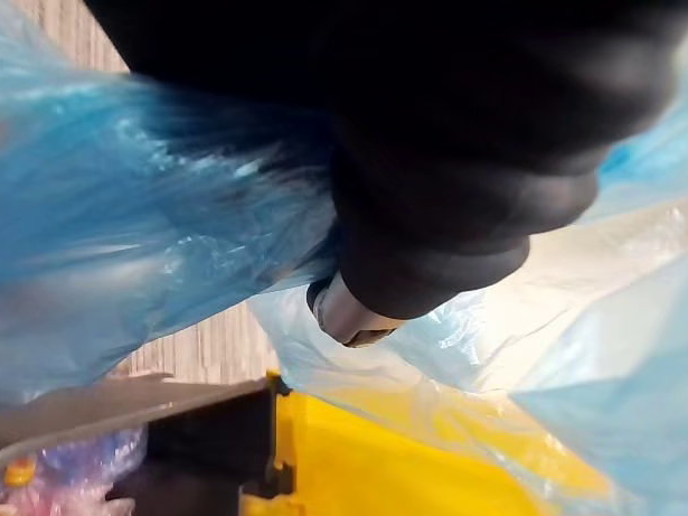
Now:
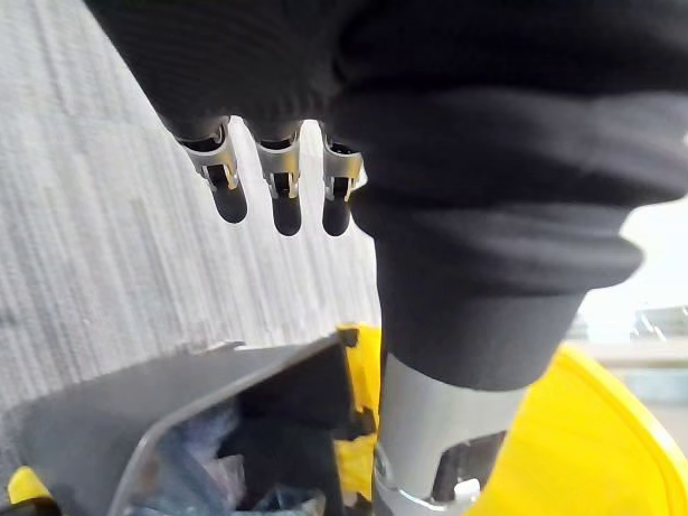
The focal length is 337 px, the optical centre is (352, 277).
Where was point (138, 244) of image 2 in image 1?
hidden
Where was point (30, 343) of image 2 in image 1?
out of view
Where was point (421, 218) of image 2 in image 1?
on the gripper
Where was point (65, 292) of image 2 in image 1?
out of view
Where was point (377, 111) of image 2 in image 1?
on the gripper
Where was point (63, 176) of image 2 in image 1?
out of view
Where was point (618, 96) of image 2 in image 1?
on the gripper
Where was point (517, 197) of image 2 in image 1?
on the gripper
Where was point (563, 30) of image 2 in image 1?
on the gripper
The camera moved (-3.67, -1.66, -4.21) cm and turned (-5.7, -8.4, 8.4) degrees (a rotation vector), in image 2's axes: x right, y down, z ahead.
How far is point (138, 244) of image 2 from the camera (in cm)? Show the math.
Match in image 1: hidden, so can't triangulate
Depth ≈ 57.0 cm
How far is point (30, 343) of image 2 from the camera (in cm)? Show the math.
Match in image 1: out of view, so can't triangulate
Depth ≈ 45.1 cm
